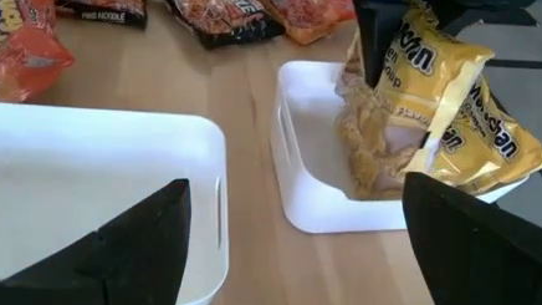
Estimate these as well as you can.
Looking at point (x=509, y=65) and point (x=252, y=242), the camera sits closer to point (x=252, y=242).
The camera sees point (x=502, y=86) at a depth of one hundred ninety-four centimetres.
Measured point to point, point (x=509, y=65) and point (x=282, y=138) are two hundred thirteen centimetres apart.
